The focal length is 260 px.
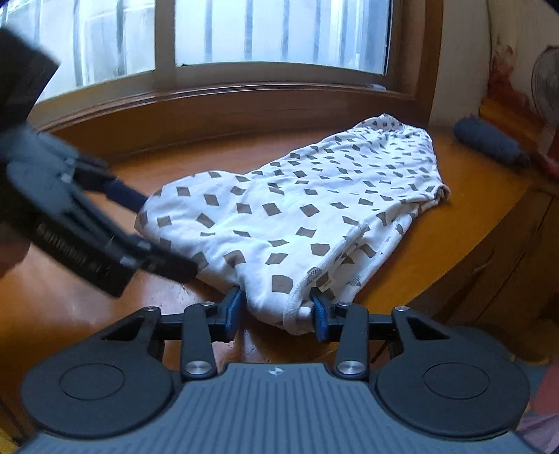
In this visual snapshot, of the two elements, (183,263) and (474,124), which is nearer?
(183,263)

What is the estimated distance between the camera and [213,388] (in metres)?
0.049

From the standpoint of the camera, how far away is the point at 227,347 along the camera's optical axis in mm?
141

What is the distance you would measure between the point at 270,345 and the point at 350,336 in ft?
0.274

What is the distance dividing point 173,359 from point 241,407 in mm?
95

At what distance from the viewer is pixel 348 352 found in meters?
0.064

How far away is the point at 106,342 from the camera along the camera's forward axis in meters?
0.059

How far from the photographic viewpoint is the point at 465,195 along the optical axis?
1.042 ft

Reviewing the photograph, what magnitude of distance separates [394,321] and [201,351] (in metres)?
0.064

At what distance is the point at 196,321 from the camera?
81 mm

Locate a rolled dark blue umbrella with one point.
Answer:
(489, 145)

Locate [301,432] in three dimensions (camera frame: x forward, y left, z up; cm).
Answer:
(3.9, -0.5, -3.9)

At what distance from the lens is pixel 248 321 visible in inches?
6.20

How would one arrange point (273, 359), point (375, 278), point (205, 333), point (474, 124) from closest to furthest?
1. point (205, 333)
2. point (273, 359)
3. point (375, 278)
4. point (474, 124)

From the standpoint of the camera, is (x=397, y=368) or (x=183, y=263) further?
(x=183, y=263)

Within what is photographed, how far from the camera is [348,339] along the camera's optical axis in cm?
7.1

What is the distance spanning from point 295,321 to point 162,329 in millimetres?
57

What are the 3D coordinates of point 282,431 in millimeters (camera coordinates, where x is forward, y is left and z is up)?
(39, -1, -38)
